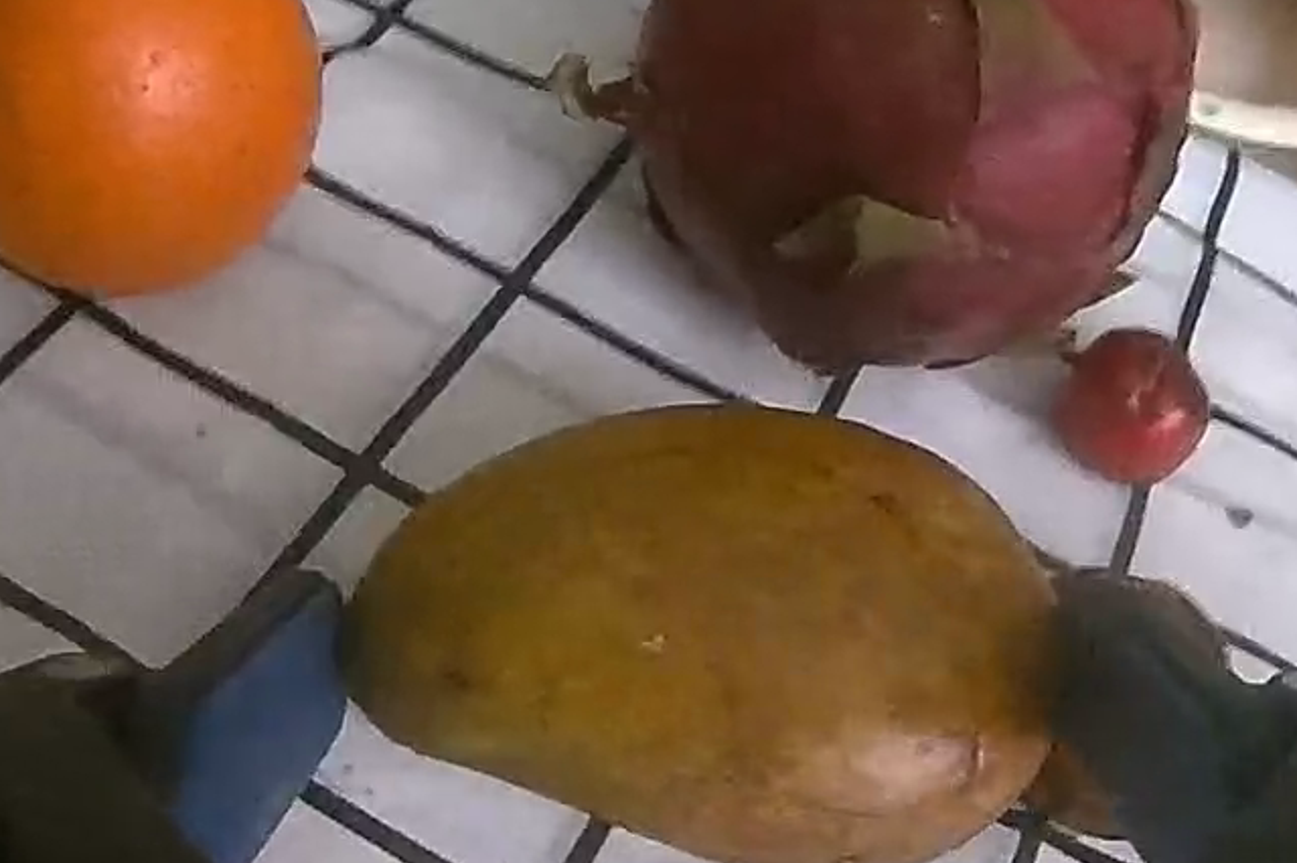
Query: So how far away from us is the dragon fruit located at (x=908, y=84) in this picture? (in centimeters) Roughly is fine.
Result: 17 cm
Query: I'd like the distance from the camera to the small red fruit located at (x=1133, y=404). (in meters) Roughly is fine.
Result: 0.21 m
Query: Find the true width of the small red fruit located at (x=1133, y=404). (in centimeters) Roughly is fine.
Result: 2 cm
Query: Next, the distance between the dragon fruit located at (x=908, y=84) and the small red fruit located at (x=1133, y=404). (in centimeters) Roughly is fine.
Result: 6 cm
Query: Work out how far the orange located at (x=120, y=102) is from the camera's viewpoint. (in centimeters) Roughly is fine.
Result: 16 cm
